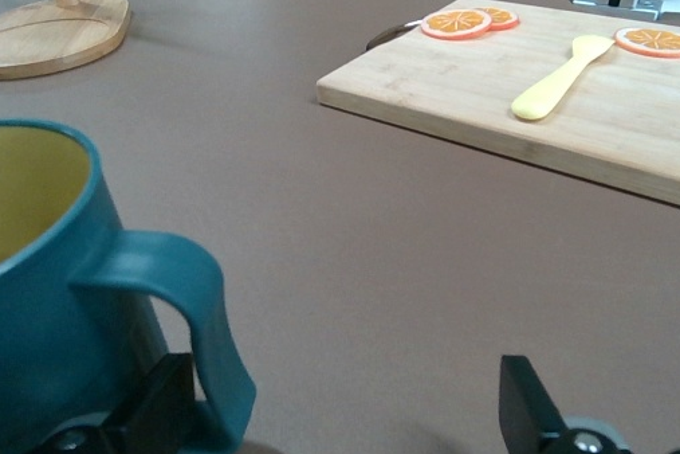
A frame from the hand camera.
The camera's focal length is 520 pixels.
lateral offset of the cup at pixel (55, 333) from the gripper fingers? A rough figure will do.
Approximately 0.06 metres to the left.
